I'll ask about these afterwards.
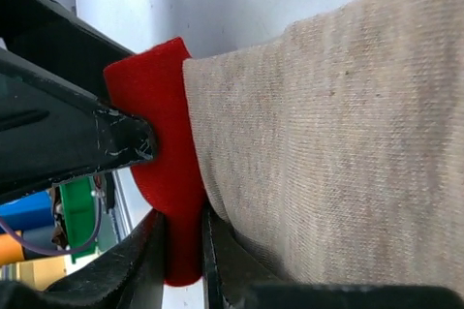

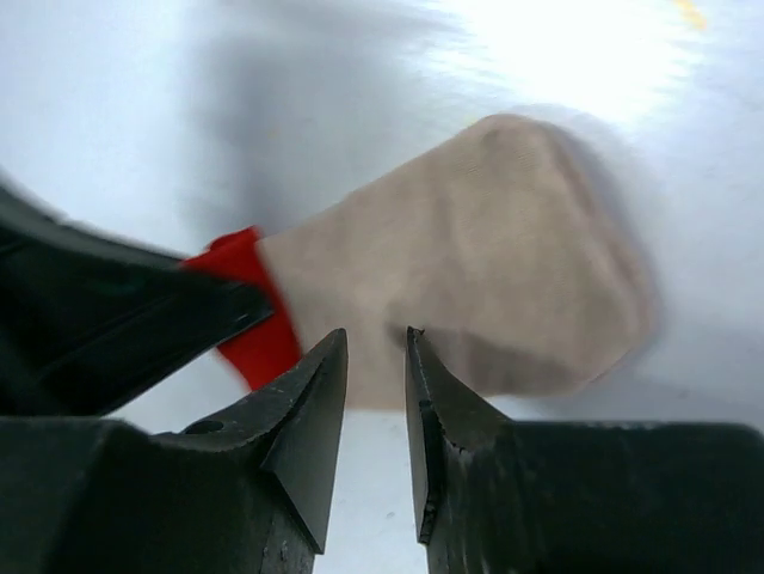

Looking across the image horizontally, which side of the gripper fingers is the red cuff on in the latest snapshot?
left

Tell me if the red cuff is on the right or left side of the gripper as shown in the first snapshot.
left

